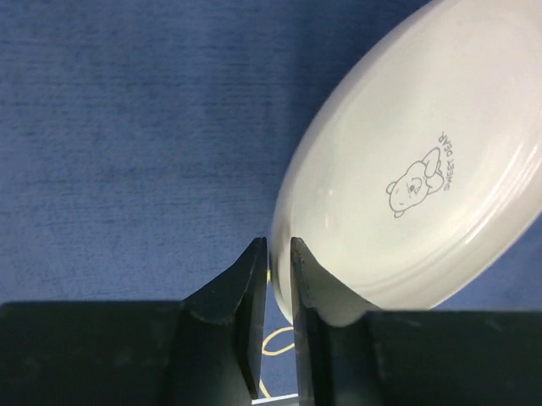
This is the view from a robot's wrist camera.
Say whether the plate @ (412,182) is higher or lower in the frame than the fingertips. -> higher
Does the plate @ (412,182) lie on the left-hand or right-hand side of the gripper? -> right
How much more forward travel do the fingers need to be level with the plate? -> roughly 0.050 meters
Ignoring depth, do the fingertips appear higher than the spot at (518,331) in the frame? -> yes
